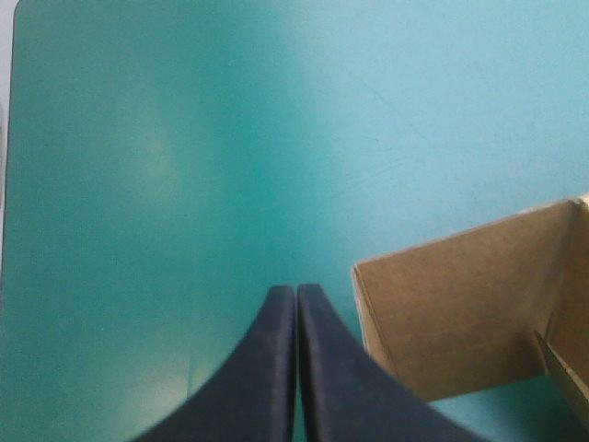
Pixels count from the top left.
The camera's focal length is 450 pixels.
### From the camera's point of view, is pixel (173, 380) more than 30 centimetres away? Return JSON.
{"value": true}

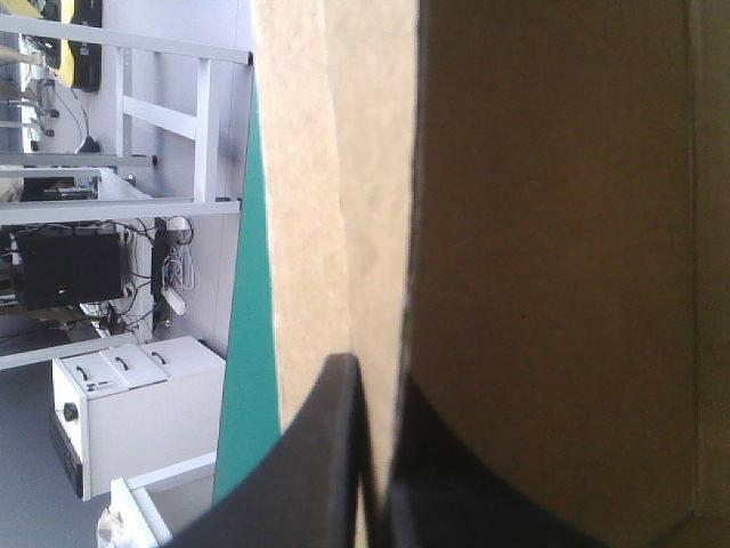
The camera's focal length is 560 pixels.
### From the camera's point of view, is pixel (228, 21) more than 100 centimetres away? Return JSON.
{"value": true}

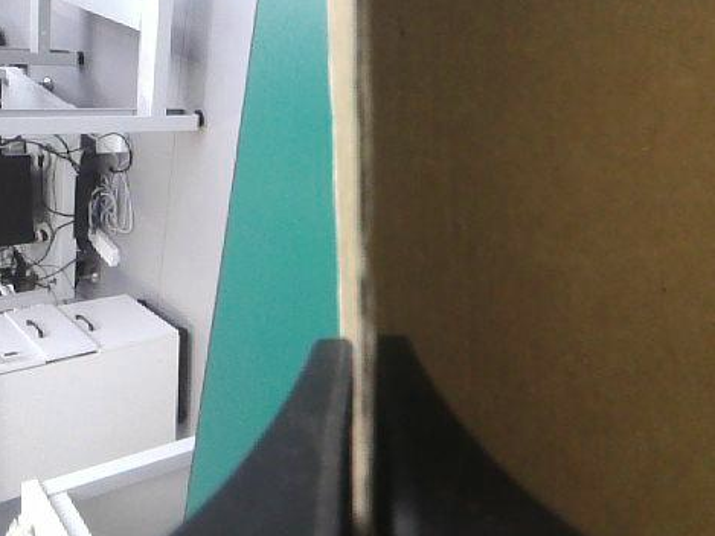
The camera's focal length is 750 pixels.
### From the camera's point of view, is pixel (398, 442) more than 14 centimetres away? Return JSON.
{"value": false}

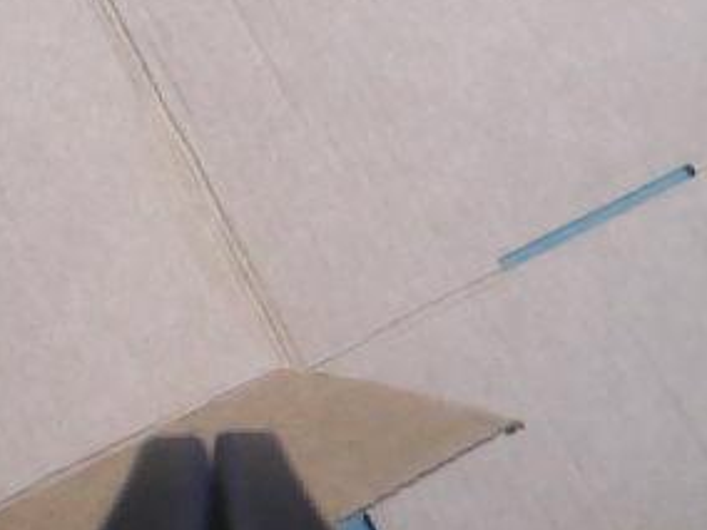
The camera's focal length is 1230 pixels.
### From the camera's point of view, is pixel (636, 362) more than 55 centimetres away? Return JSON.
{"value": false}

